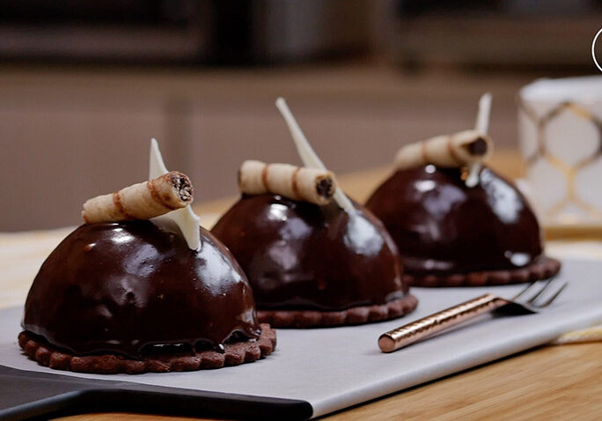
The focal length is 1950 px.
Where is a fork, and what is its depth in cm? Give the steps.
Location: (466, 313)
Edges: (378, 342), (567, 284)
Size in the image = √((567 - 378)² + (342 - 284)²) = 198 px
Real size ≈ 7.0 cm
Depth = focal length × real size / size in the image = 1950 × 7.0 / 198 = 68.9 cm
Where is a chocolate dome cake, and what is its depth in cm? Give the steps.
Location: (141, 294)
Edges: (32, 285), (253, 301)
Size in the image = √((253 - 32)² + (301 - 285)²) = 222 px
Real size ≈ 7.4 cm
Depth = focal length × real size / size in the image = 1950 × 7.4 / 222 = 65.0 cm
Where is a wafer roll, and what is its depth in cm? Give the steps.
Location: (141, 200)
Edges: (82, 215), (192, 187)
Size in the image = √((192 - 82)² + (215 - 187)²) = 114 px
Real size ≈ 3.7 cm
Depth = focal length × real size / size in the image = 1950 × 3.7 / 114 = 63.3 cm
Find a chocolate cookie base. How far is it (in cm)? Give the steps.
Location: (149, 361)
Edges: (27, 356), (274, 349)
Size in the image = √((274 - 27)² + (356 - 349)²) = 247 px
Real size ≈ 8.0 cm
Depth = focal length × real size / size in the image = 1950 × 8.0 / 247 = 63.2 cm
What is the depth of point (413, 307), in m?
0.739
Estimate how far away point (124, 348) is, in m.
0.634
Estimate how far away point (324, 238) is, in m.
0.725
